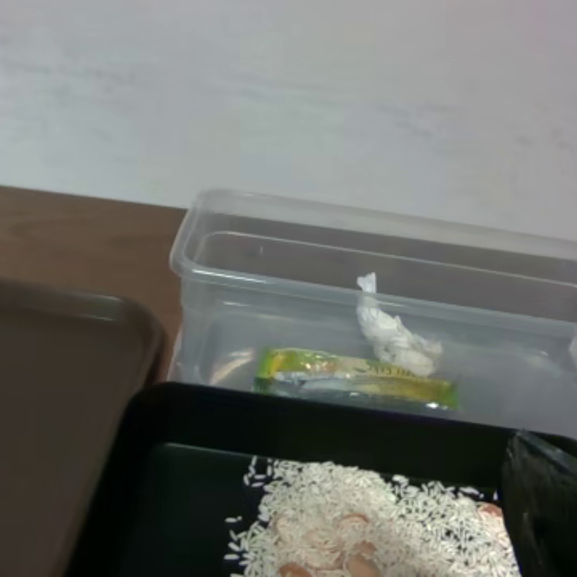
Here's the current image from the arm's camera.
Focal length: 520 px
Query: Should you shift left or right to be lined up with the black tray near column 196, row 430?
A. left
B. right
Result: A. left
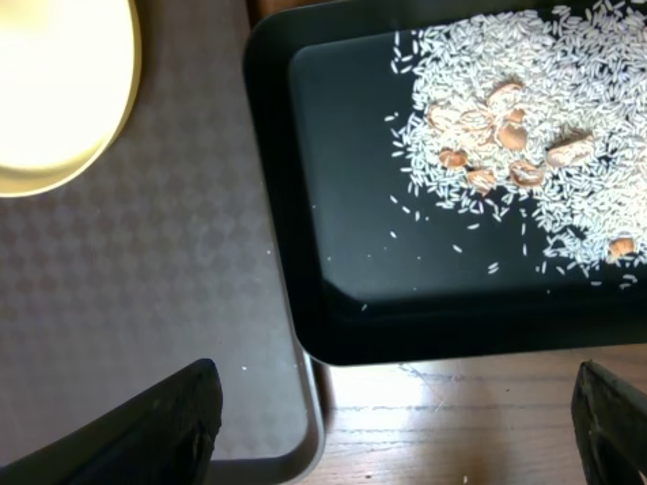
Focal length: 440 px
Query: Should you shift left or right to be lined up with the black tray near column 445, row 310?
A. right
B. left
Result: A. right
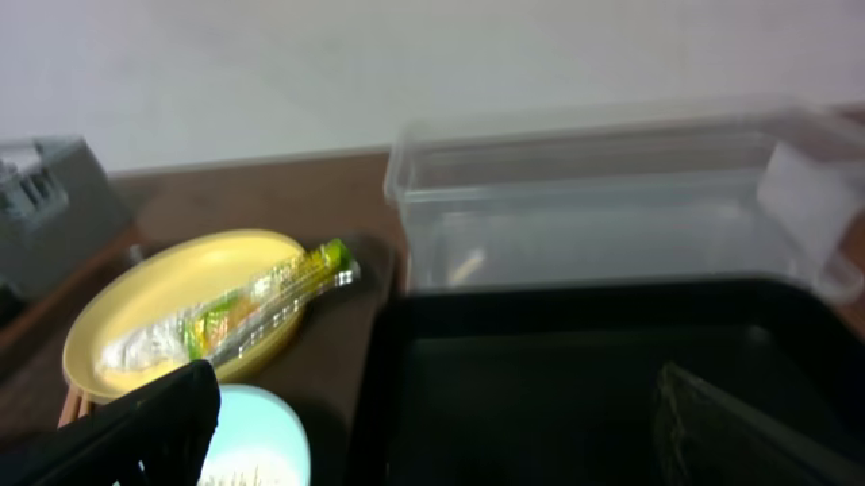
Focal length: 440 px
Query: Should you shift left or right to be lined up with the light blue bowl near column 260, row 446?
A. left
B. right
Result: A. left
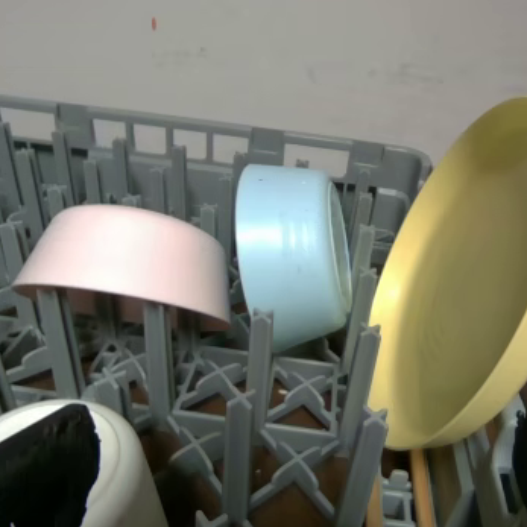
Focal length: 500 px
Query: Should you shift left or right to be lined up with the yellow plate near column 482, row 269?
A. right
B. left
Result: A. right
